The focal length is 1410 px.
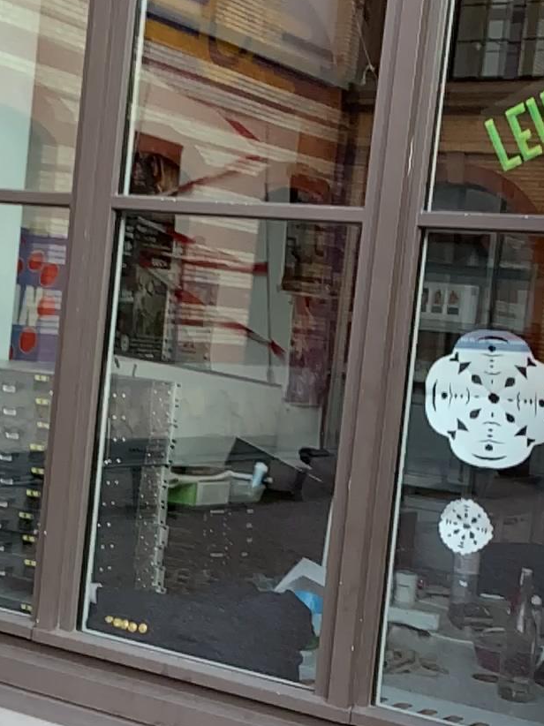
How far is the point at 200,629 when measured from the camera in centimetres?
239

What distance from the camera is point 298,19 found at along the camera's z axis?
16.3 feet

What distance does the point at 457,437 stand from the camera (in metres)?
2.17

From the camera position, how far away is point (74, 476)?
7.94 ft

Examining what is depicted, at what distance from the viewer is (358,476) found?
213cm

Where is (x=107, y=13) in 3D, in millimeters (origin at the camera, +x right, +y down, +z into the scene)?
(-279, -591, 2383)

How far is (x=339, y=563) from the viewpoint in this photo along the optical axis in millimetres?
2161

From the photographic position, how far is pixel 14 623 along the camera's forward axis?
252 centimetres

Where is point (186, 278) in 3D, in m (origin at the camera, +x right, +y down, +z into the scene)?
(-0.27, -0.27, 4.52)

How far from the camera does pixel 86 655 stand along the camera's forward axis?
7.89 ft

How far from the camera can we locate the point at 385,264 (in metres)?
2.16
